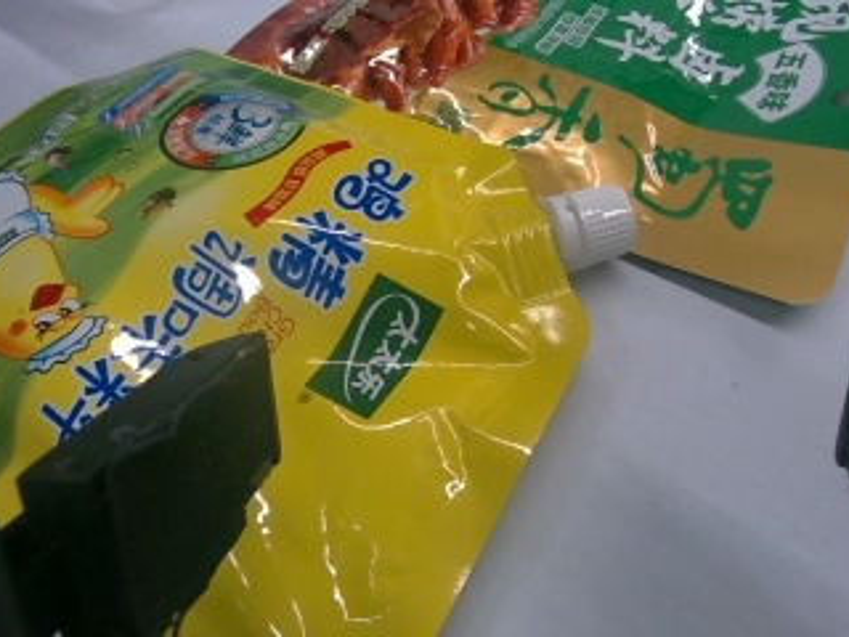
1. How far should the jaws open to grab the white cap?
2.2cm.
